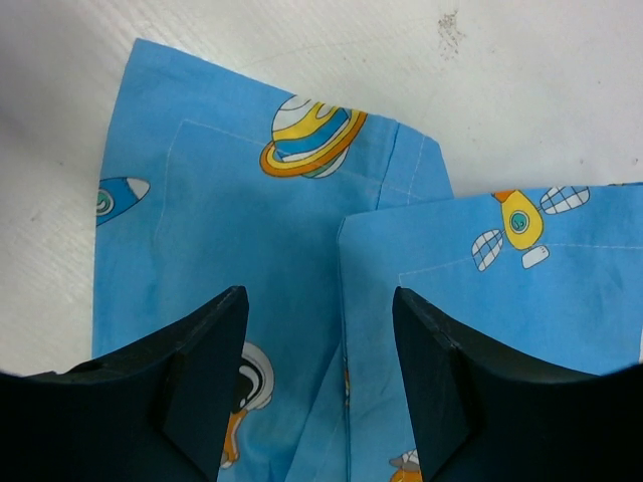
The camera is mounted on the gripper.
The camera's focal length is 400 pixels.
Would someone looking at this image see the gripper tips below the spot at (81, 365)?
No.
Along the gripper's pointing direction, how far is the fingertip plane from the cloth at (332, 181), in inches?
2 inches.
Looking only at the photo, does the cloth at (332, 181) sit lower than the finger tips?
No.
